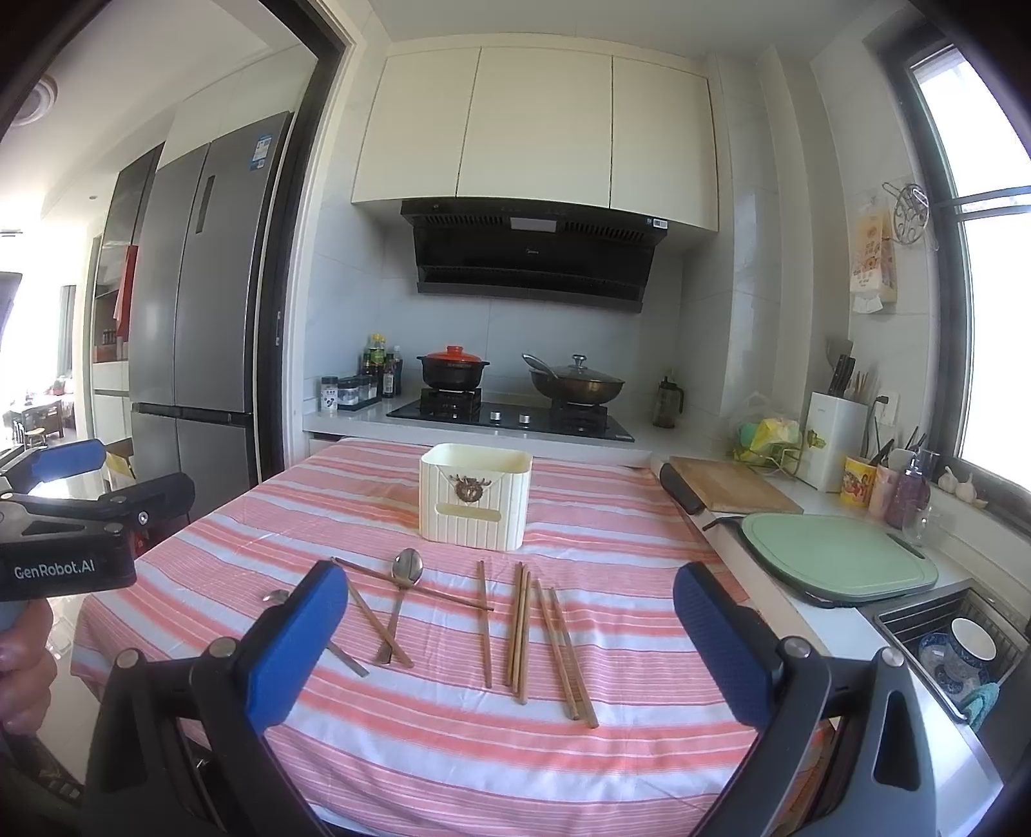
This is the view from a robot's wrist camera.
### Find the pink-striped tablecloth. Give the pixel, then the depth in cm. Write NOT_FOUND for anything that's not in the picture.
450,739, 25.0 cm

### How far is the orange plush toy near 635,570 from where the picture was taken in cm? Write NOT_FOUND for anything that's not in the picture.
NOT_FOUND

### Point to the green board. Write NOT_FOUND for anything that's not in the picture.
838,558

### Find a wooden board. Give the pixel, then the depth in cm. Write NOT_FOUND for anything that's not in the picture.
731,492, 67.5 cm

